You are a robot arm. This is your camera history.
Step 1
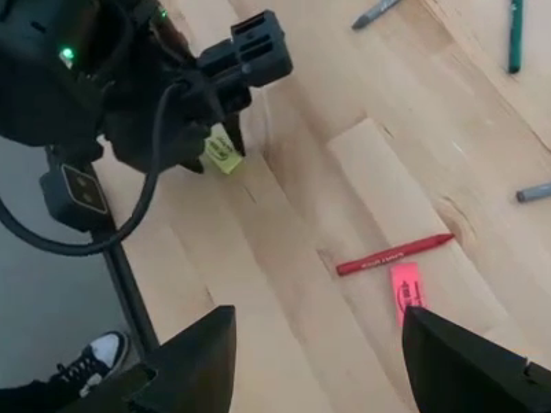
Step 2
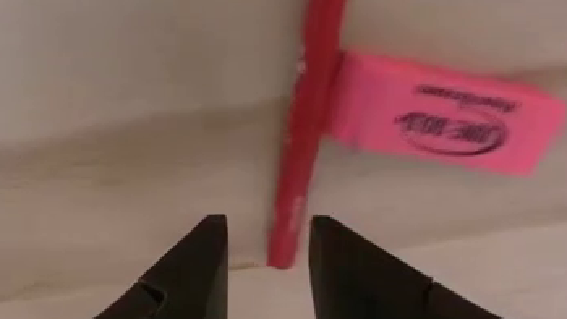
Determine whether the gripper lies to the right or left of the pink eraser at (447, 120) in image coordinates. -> left
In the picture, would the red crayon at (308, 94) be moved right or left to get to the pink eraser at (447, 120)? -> right
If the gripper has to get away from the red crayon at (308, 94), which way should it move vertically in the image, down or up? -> down
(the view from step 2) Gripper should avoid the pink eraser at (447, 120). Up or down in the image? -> down
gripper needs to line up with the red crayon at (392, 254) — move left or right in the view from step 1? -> right
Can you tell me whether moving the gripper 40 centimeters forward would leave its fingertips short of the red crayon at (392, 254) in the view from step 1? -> no
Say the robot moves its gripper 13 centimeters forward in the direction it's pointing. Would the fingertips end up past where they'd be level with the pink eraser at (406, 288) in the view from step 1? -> no
